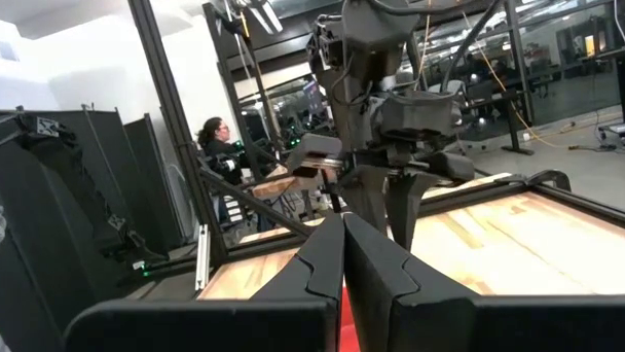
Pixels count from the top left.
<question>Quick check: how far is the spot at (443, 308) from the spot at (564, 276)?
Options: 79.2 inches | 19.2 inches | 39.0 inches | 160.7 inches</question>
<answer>19.2 inches</answer>
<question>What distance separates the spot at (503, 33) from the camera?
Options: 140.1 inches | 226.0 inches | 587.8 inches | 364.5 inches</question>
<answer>140.1 inches</answer>
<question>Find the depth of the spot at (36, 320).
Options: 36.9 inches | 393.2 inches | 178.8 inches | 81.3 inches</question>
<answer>81.3 inches</answer>
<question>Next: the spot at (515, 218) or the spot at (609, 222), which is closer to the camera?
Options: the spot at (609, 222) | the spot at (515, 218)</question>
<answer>the spot at (609, 222)</answer>
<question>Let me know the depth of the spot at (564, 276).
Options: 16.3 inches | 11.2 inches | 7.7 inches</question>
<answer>16.3 inches</answer>
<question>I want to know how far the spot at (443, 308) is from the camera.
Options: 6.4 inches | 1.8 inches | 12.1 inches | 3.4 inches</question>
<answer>1.8 inches</answer>
